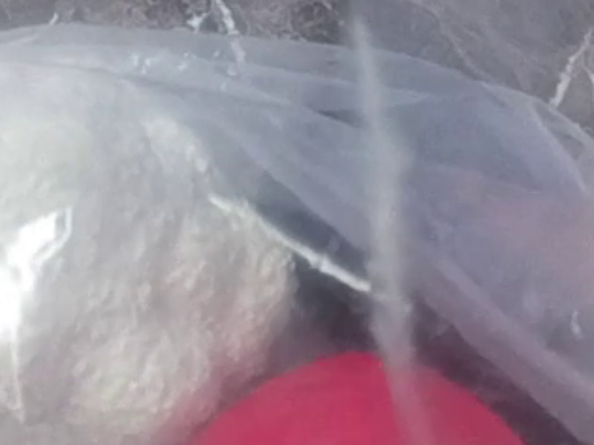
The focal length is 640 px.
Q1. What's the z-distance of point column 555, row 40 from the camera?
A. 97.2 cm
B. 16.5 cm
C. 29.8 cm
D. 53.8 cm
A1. C

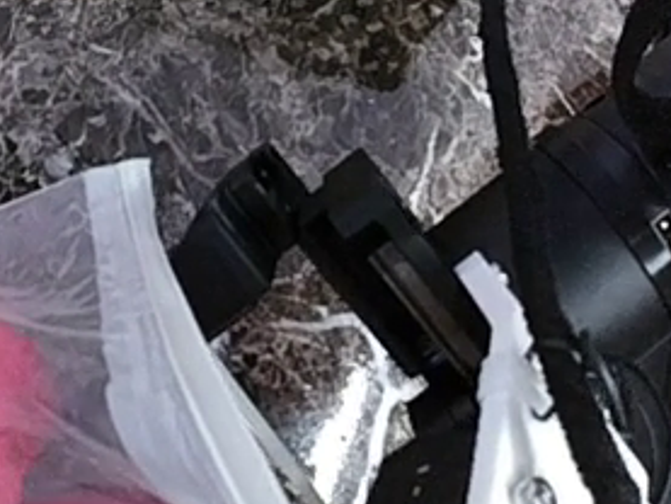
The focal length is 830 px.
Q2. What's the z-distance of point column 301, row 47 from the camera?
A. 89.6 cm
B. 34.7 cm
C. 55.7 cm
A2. B

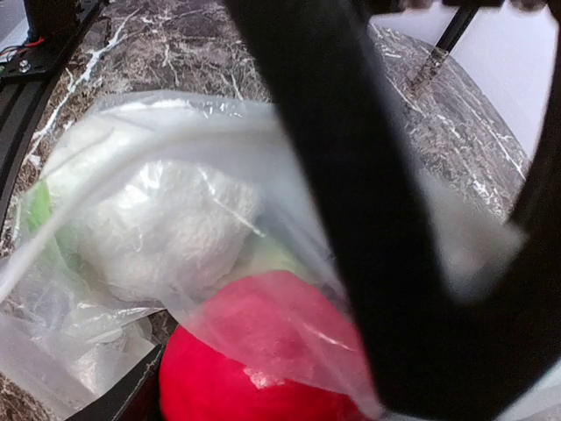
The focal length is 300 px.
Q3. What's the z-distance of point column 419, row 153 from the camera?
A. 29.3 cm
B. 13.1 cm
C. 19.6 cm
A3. A

